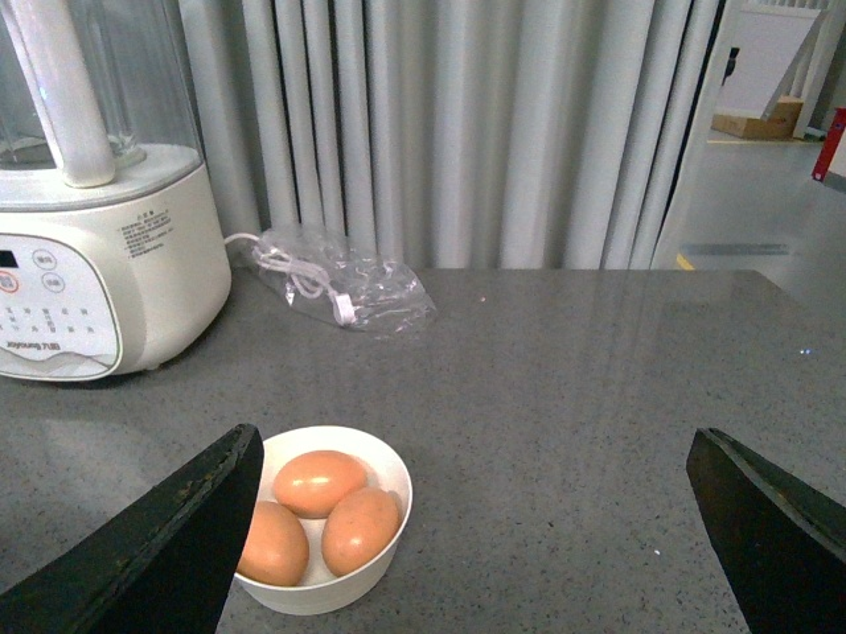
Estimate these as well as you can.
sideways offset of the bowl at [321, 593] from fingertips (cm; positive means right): -6.0
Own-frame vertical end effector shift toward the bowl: down
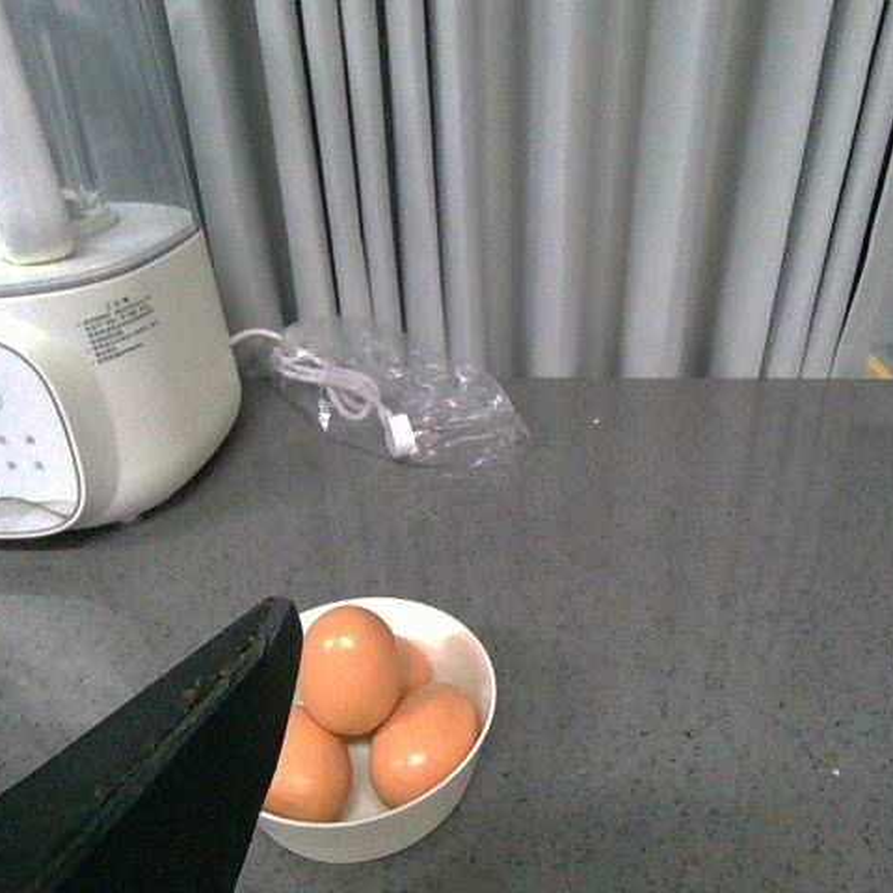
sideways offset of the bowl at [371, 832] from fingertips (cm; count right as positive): -6.5
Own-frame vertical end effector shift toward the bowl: down
